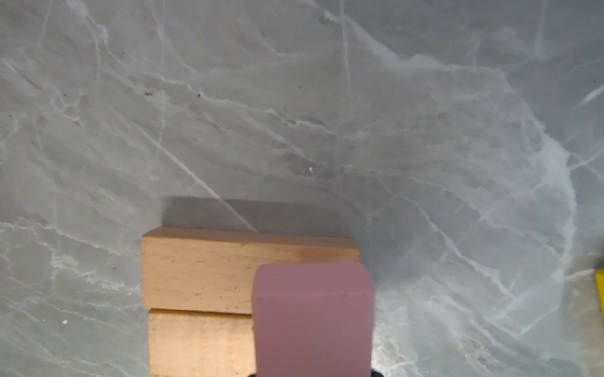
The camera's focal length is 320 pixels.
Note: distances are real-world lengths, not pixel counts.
The Euclidean distance from pixel (343, 47) to pixel (442, 323) measures 0.106m.
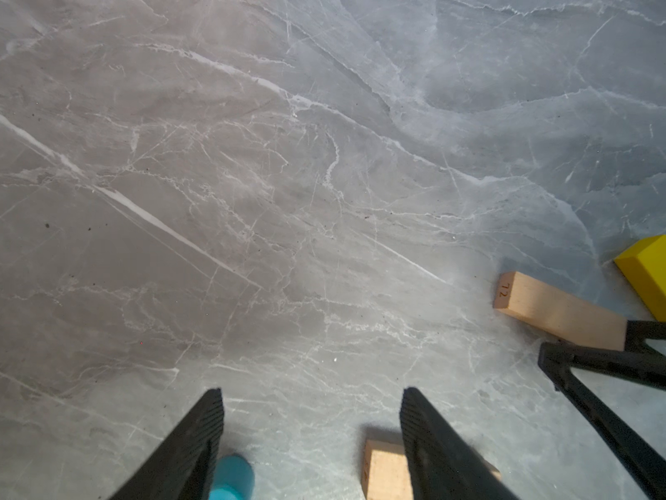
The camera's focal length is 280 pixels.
The Euclidean distance from pixel (495, 236) to pixel (321, 320) measures 0.137m.
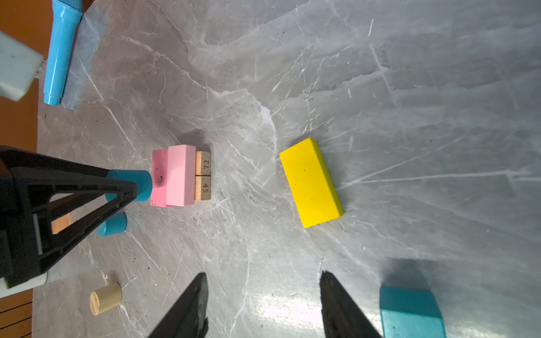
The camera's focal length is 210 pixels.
The Euclidean distance from pixel (370, 133) to pixel (154, 81) measures 0.296m.
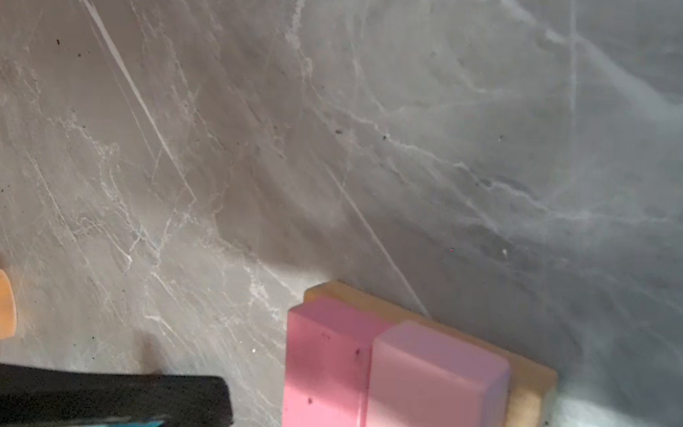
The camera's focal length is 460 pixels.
The Euclidean distance from pixel (335, 398) to pixel (161, 360) measures 0.152m.
